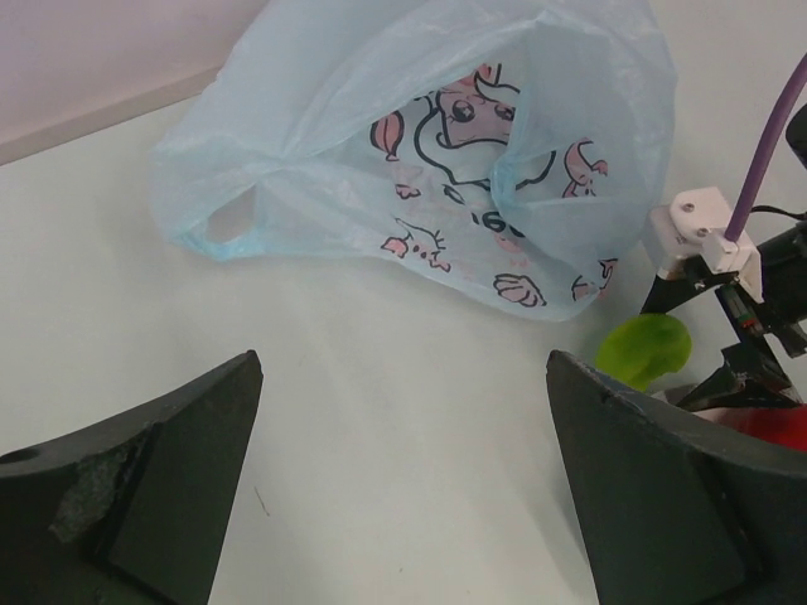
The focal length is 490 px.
[request] How far in the gripper's pointing direction does the bag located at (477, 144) lie beyond the fingertips?
[reply] around 35.6 centimetres
[request] How far to the left or right of where the gripper is pointing is the bag?
[reply] right by 7.3 centimetres
